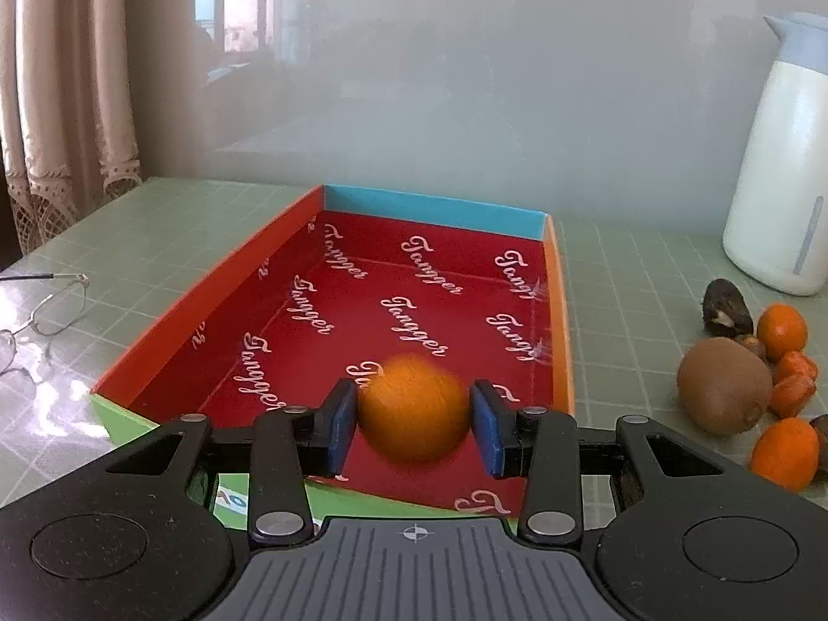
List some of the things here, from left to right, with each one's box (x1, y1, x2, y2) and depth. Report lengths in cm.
- red box: [95, 186, 573, 516]; 33.6 cm
- round brown fruit: [677, 337, 773, 436]; 19.6 cm

